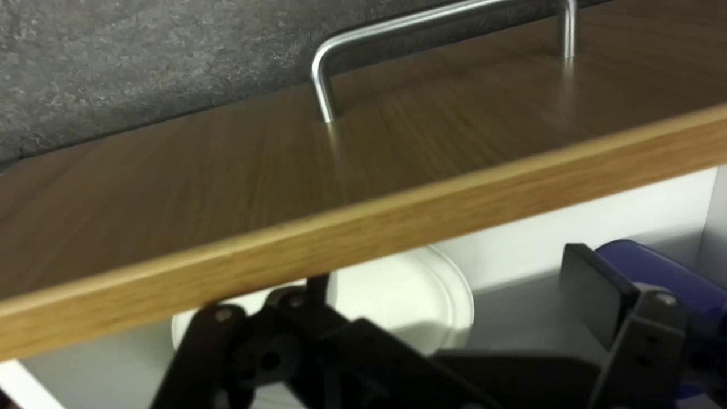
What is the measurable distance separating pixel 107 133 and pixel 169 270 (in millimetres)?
958

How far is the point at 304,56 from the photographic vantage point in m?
0.90

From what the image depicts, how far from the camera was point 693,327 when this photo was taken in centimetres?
11.0

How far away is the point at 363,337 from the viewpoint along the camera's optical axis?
9.3 centimetres

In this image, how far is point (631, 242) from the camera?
288 millimetres

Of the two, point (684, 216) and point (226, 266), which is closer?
point (226, 266)

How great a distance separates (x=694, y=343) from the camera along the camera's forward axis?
0.11 m

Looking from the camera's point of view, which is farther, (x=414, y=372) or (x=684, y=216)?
(x=684, y=216)

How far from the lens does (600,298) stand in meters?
0.13

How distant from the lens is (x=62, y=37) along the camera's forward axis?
0.82 m

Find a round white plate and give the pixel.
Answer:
[404, 289]

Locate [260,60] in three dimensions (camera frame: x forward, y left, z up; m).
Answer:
(0.891, 0.224, 0.310)

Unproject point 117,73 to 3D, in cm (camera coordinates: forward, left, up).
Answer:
(85.9, 51.0, 27.2)

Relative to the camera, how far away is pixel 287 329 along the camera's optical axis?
0.364 ft

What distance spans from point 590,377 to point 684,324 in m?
0.04

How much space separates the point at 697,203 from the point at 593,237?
73mm

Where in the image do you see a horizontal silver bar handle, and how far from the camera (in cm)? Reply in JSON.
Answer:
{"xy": [409, 21], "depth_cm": 15.6}

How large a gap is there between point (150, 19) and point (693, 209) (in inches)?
36.26

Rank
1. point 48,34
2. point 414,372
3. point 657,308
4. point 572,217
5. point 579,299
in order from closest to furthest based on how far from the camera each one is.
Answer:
1. point 414,372
2. point 657,308
3. point 579,299
4. point 572,217
5. point 48,34
